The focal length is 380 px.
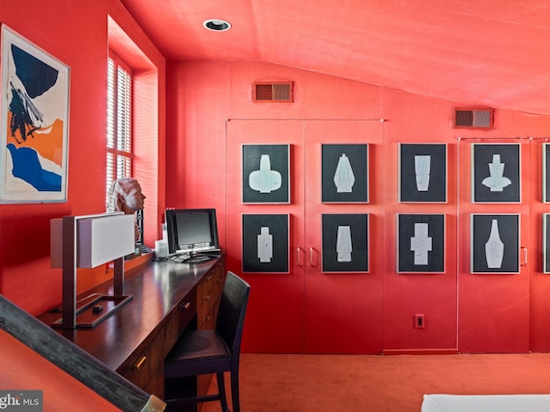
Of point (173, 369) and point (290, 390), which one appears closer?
point (173, 369)

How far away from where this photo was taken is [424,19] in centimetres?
224

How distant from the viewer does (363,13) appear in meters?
2.37

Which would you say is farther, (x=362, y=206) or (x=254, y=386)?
(x=362, y=206)

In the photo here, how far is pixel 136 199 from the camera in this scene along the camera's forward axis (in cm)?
268

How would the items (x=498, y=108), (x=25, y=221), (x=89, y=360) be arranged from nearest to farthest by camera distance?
1. (x=89, y=360)
2. (x=25, y=221)
3. (x=498, y=108)

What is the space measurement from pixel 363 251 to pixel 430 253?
662mm

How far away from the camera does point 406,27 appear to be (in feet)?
7.91

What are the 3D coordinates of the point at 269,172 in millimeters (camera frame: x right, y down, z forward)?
(-55, -330, 3729)

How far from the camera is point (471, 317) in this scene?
3.73 metres

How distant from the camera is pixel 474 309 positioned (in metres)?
3.73

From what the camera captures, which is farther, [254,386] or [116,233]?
[254,386]

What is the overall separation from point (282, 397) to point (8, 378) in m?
2.96

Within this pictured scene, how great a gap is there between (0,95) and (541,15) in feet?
8.22

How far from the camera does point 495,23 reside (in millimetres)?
2087

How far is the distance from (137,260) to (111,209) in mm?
488

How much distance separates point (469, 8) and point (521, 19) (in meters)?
0.29

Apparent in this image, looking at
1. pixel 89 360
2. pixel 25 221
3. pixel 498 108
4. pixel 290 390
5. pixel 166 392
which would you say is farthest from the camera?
pixel 498 108

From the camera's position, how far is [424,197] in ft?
12.2

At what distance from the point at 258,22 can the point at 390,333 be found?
3.06 meters

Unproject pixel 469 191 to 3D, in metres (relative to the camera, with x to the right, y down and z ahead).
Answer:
(1.93, -0.14, 3.73)

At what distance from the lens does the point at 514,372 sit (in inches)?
131

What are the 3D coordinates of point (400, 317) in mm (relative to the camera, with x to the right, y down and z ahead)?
(1242, 1108, 3737)
